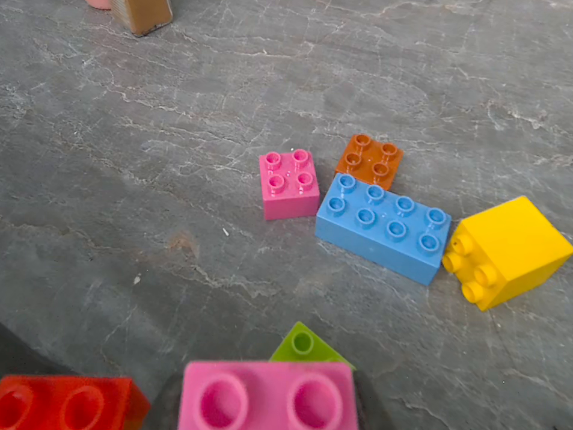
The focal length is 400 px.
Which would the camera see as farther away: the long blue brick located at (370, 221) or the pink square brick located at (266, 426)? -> the long blue brick
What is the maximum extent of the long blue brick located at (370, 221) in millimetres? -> 62 millimeters
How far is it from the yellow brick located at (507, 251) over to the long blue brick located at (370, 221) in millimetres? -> 61 millimeters
